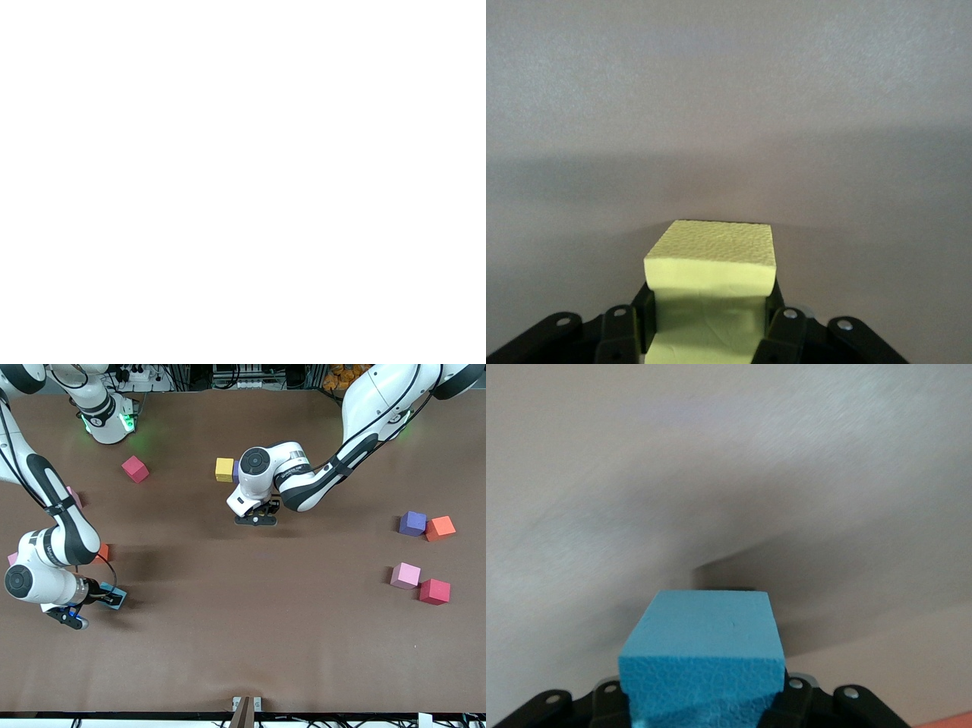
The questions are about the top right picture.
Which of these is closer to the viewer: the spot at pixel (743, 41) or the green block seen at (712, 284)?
the green block seen at (712, 284)
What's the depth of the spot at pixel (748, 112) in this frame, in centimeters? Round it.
17 cm
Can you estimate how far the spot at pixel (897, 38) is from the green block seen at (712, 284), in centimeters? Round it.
16 cm
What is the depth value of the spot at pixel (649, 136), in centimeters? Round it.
18 cm
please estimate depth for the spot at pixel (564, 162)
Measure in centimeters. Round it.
18 cm
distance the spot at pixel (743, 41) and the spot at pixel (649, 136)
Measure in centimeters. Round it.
8 cm
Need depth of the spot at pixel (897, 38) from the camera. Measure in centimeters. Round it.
16 cm
